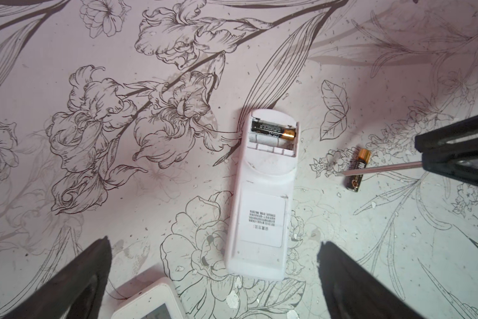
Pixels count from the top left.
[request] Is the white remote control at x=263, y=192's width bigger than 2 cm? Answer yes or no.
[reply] yes
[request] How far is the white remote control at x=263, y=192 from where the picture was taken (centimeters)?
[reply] around 20.3 cm
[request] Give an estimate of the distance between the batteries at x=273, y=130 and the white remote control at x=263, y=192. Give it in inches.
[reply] around 2.3 in
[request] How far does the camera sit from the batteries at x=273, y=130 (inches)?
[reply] around 8.6 in
